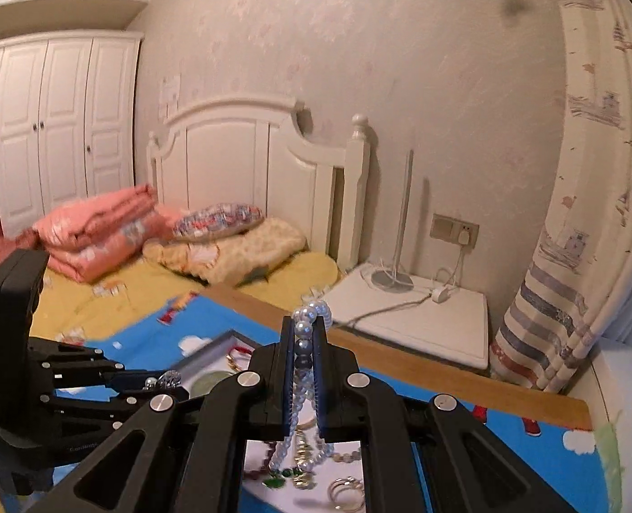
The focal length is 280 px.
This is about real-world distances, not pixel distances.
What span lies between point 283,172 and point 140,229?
26.92 inches

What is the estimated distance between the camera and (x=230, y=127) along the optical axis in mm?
1207

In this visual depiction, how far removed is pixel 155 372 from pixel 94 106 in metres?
2.334

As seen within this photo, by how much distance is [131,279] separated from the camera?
872 mm

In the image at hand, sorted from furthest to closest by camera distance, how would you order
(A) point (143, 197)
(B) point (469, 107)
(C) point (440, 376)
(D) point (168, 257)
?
(A) point (143, 197)
(D) point (168, 257)
(B) point (469, 107)
(C) point (440, 376)

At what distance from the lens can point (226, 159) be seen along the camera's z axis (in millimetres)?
1290

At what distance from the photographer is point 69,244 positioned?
75.5cm

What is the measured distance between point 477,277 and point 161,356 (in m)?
1.005

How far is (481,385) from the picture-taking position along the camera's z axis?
13.28 inches

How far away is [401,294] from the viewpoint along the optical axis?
87.9 cm

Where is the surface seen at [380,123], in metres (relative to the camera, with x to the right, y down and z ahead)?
(0.243, -0.491, 0.926)

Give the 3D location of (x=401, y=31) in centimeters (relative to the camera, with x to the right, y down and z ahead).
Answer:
(33.2, -83.4, 74.5)

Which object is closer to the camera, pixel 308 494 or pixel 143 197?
pixel 308 494

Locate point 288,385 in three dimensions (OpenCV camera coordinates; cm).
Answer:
(-0.8, 4.0, 7.9)

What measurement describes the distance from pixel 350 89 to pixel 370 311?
32.25 inches

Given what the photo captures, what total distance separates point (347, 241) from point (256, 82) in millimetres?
868

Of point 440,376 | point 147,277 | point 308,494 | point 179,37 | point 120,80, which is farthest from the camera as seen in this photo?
point 120,80

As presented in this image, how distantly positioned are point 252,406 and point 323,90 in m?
1.163

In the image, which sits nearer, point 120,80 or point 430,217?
point 430,217

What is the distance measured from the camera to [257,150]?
3.865 feet

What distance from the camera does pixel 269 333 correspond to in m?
0.436

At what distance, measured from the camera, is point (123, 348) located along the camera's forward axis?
34.9 cm

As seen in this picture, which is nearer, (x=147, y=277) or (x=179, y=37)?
(x=147, y=277)
